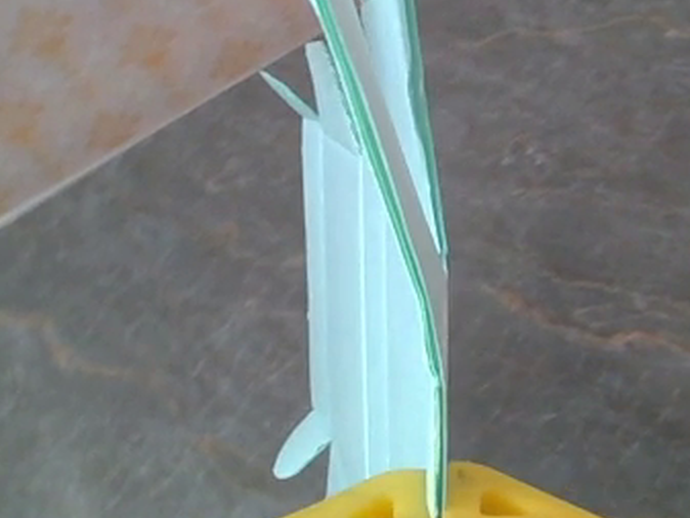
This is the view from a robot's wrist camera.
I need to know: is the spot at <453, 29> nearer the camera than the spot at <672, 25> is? Nope
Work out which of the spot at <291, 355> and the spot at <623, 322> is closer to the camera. spot at <623, 322>
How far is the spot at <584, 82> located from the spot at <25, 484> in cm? 48.6
